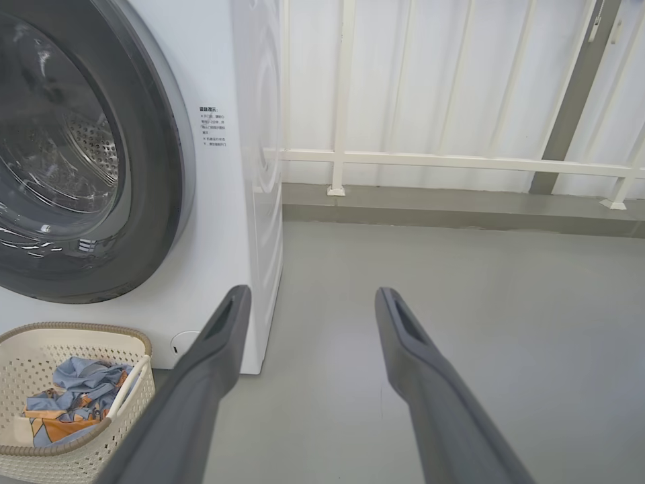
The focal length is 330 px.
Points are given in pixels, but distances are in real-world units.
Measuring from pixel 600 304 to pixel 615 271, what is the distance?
22.7 cm

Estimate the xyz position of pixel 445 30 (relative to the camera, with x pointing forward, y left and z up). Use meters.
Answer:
(1.059, -0.388, 0.672)

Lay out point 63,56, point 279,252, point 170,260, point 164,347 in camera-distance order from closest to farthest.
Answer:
point 63,56 → point 170,260 → point 164,347 → point 279,252

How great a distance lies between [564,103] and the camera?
1.14 metres

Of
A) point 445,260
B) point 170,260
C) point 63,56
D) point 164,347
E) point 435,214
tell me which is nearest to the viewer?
point 63,56

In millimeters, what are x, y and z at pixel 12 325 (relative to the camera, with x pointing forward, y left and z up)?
(539, 552, -150)

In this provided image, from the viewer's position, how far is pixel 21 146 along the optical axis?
44.2cm

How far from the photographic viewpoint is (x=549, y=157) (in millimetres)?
1232

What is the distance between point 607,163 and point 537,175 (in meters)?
0.21

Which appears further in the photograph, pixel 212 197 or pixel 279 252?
pixel 279 252

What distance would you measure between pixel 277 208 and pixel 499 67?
0.91 metres

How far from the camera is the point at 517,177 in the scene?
133.9 centimetres

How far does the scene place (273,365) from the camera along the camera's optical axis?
2.111 feet

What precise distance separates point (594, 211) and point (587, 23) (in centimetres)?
62.4

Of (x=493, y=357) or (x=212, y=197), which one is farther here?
(x=493, y=357)

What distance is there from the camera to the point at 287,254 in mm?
1014

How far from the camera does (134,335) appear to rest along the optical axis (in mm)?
520

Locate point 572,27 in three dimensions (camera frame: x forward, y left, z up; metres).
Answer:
(1.037, -0.780, 0.668)

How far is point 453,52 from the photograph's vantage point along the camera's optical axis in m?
1.09

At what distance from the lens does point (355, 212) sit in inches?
47.78

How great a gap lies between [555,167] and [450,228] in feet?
1.43

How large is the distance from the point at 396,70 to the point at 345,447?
3.595ft

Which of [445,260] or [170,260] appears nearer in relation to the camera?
[170,260]
